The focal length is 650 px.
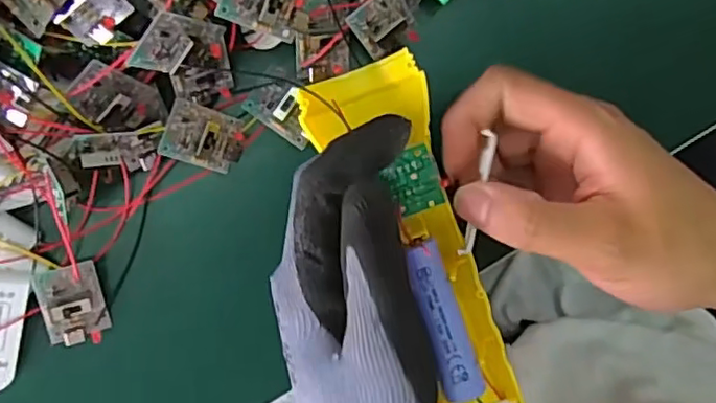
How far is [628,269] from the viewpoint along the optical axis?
0.236 meters

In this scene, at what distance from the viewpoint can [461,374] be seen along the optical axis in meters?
0.263

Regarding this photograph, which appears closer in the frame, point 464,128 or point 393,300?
point 393,300

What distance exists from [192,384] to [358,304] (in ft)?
0.426

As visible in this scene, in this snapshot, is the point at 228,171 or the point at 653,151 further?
the point at 228,171

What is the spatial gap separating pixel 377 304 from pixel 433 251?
41 mm

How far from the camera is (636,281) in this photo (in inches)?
9.33

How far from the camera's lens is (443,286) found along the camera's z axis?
0.261 metres

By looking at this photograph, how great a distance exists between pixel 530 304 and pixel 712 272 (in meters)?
0.194

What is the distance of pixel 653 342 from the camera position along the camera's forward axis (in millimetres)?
393

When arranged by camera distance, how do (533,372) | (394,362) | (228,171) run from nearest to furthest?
(394,362)
(228,171)
(533,372)

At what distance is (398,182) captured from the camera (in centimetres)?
26.3

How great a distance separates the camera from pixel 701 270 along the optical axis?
241mm

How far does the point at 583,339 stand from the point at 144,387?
0.783 ft

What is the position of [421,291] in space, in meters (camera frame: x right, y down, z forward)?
(0.025, 0.035, 0.258)

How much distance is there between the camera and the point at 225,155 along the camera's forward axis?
304mm

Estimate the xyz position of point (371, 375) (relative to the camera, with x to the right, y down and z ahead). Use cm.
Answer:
(0.5, 6.0, 23.4)

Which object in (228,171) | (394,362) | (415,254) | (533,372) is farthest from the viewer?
(533,372)

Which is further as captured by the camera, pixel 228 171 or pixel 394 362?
pixel 228 171

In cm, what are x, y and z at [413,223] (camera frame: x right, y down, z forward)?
(2.3, 0.9, 27.3)

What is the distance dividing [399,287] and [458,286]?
0.161 feet

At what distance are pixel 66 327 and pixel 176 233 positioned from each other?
0.209 feet

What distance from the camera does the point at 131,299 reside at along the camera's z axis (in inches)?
12.36
